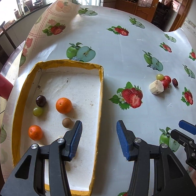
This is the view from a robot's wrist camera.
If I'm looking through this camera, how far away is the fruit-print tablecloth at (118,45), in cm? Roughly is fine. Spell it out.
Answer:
twenty-seven centimetres
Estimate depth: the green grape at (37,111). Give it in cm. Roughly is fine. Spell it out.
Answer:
eighteen centimetres
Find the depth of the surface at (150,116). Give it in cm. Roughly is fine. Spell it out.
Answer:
twenty-one centimetres
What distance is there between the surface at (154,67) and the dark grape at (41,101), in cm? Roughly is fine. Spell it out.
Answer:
thirty-six centimetres
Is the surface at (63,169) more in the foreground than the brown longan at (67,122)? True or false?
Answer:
true
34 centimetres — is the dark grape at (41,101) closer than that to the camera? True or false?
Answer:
true
